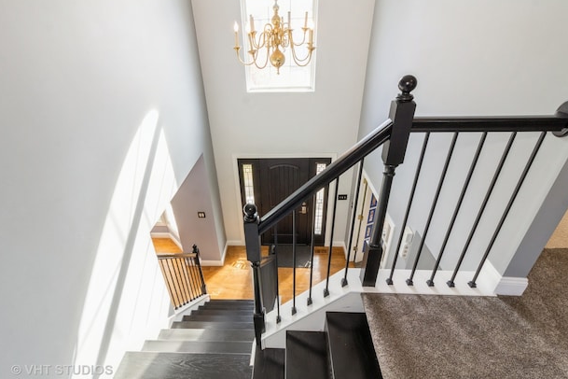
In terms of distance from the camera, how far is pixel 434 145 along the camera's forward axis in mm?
2434

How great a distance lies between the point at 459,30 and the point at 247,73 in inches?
112

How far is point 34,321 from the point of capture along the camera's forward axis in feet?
4.56

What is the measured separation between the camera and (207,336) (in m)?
2.84

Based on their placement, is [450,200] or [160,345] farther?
[160,345]

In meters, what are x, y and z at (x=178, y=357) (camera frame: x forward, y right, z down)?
(2.25, -0.85, 1.34)

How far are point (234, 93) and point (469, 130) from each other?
3.73 meters

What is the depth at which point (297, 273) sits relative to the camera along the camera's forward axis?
5047 mm

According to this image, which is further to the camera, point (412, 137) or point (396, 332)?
point (412, 137)

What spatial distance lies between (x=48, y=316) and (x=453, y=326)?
2063 mm

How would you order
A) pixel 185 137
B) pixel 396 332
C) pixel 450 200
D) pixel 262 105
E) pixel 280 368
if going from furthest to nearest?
pixel 262 105
pixel 185 137
pixel 450 200
pixel 280 368
pixel 396 332

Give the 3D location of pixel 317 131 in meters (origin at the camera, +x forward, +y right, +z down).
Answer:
(4.68, 0.55, -0.96)

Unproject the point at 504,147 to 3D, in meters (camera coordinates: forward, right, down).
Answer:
(1.66, 1.26, -0.24)

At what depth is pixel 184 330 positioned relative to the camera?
9.84 feet

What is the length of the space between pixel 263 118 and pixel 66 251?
3.43 metres

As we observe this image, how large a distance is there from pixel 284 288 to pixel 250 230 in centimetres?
381

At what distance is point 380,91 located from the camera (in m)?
3.66

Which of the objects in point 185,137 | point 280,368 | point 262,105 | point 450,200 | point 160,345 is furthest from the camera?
point 262,105

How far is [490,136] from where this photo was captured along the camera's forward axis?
1750 mm

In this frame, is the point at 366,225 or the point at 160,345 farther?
the point at 366,225

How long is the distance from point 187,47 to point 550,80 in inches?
142

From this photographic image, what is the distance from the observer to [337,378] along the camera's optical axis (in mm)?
1320

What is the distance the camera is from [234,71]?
4.16 m
